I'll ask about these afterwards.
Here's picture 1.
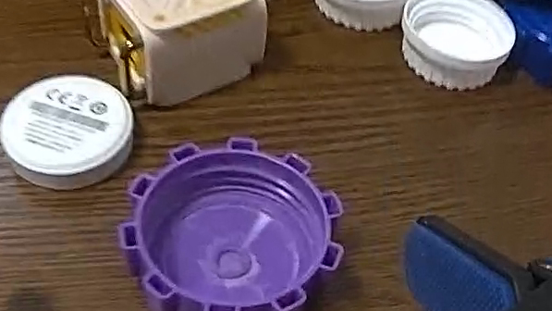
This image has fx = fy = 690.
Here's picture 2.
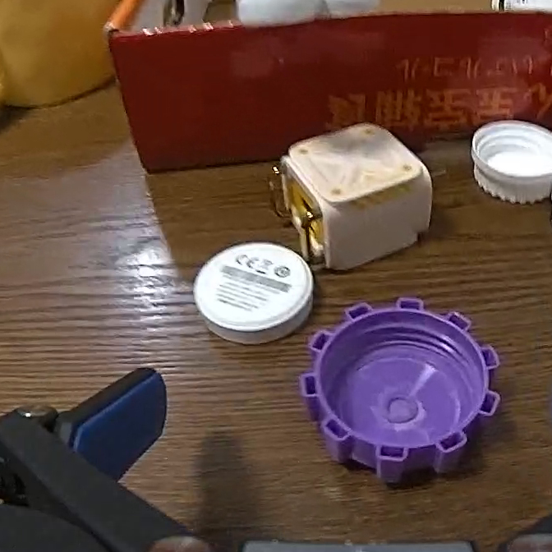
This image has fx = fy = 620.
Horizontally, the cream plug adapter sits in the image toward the right.
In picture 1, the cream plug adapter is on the left.
